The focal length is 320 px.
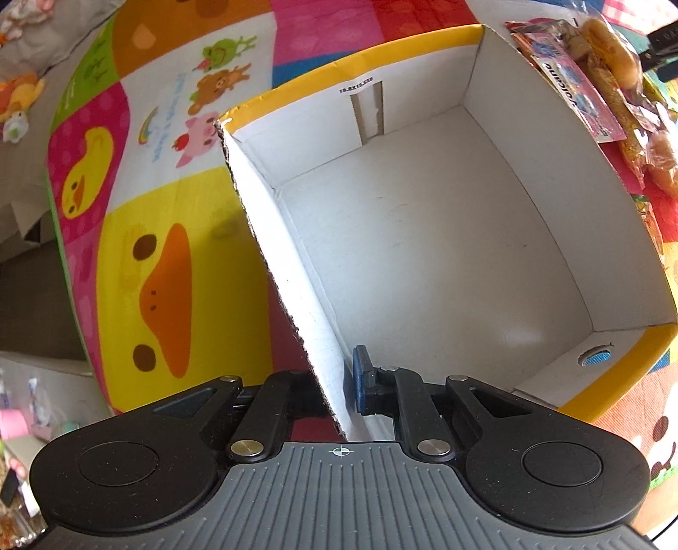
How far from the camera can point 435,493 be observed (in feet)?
0.162

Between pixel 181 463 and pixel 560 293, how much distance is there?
0.710 feet

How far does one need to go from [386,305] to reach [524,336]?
0.297 ft

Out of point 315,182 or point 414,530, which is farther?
point 315,182

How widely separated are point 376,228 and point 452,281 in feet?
0.187

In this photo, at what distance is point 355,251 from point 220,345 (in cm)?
11.3

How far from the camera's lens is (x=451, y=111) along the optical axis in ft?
0.652

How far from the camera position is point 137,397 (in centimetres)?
22.3

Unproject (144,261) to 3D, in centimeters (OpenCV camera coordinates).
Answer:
(-17.0, -1.8, 23.6)

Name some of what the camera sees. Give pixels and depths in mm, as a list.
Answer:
- empty cardboard box [424,237]: 192 mm

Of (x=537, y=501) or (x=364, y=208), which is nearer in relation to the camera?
(x=537, y=501)

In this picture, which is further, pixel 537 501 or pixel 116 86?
pixel 116 86

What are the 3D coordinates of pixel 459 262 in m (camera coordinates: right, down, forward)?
(0.071, -0.012, 0.187)

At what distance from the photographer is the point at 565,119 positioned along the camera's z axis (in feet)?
0.400

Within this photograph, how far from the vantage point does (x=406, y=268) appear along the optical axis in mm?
190

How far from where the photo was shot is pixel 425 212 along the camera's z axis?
0.635 ft

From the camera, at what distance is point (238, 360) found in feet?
0.672

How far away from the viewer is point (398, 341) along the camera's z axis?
184 mm
